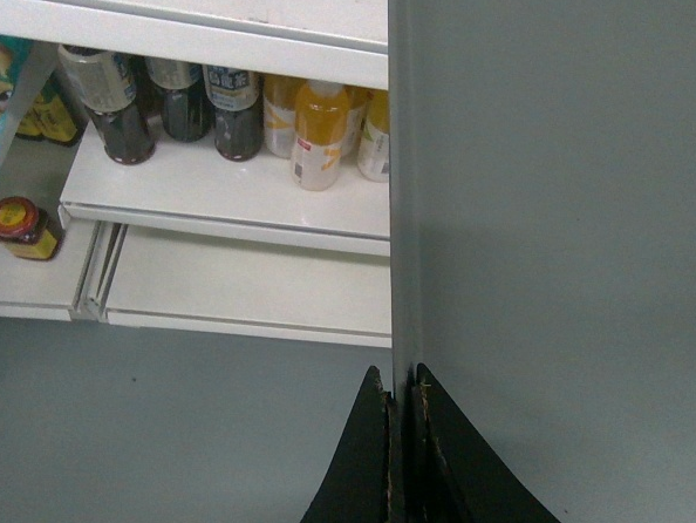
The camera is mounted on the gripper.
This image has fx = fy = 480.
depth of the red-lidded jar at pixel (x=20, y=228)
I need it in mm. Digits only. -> 740
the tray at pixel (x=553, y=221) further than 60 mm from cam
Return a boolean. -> true
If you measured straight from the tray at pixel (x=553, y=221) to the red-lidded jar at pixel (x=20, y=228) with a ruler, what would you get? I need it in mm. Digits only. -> 838
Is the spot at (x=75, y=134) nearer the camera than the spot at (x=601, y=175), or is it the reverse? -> spot at (x=601, y=175)
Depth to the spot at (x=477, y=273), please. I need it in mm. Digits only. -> 116
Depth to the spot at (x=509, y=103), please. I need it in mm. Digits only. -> 137
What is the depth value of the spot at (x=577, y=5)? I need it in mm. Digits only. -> 155
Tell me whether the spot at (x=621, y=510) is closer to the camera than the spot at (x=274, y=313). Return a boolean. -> true
